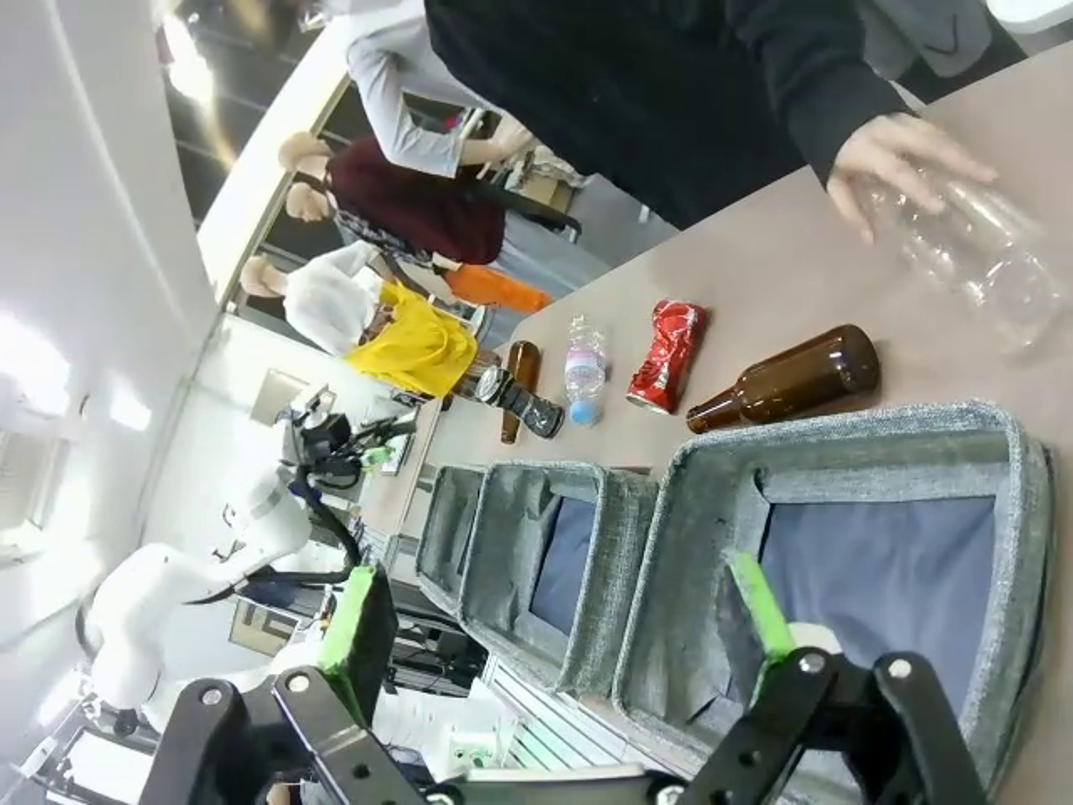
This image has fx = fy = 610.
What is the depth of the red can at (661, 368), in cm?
66.5
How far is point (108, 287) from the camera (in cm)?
282.6
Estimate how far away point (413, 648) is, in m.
2.56
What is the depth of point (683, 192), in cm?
75.2
